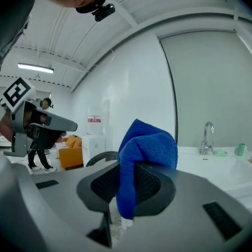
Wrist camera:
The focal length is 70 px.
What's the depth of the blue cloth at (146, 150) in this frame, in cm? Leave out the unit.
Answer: 9.3
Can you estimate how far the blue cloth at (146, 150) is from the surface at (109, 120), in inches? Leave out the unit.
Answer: 45.9
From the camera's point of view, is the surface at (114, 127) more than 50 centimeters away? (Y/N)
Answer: Y.
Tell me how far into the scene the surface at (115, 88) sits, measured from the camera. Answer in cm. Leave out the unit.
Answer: 114.3
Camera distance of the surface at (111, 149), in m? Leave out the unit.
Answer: 1.163
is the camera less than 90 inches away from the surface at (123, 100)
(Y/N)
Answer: Y.
